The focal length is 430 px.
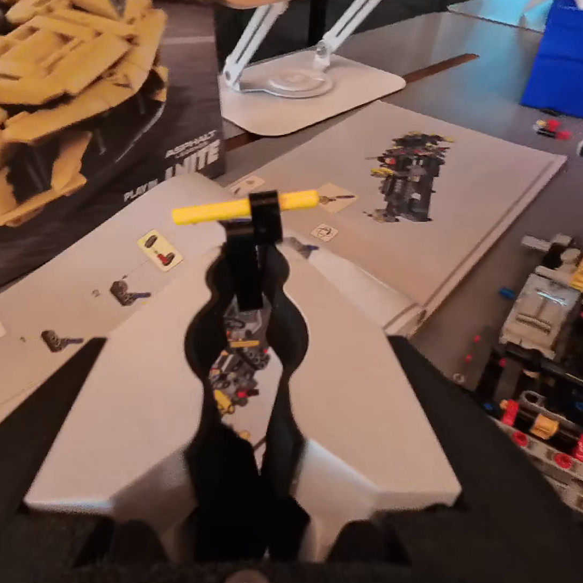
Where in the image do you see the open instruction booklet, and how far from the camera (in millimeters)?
(463, 229), 331 millimeters

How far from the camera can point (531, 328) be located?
0.245m

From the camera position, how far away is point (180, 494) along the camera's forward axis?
0.218ft

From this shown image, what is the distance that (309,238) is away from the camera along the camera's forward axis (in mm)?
284

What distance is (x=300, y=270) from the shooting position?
118mm

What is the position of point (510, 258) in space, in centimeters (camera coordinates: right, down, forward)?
(14.8, -2.2, 31.3)

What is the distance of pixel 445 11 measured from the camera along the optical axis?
0.765 metres

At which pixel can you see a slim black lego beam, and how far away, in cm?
(248, 285), 12.9 cm

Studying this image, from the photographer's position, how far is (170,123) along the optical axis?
310 millimetres

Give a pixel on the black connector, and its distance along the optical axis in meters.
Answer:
[265,209], 0.116 meters

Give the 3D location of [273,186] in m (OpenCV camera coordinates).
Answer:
(-0.017, -0.086, 0.358)

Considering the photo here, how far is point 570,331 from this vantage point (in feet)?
0.720

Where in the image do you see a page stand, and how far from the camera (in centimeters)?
(312, 84), 50.2 centimeters

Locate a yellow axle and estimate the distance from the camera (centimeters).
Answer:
[211,213], 11.4 centimeters

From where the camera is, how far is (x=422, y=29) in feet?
2.264

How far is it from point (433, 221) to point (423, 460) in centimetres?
28.7

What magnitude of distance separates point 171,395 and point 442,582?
0.166ft
